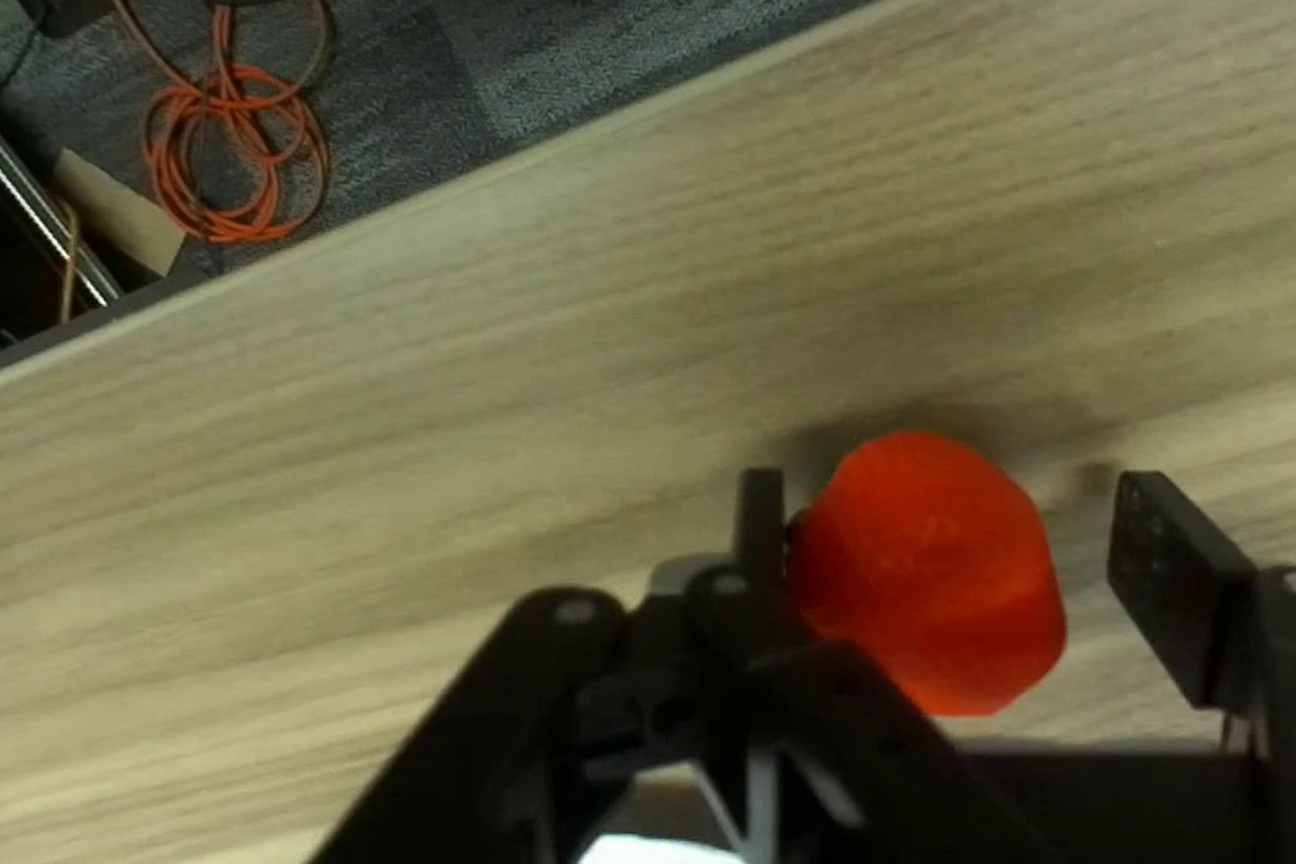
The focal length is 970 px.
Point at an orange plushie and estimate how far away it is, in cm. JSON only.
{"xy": [922, 567], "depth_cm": 14.0}
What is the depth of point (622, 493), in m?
0.187
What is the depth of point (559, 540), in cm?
19.2
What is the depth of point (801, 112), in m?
0.158
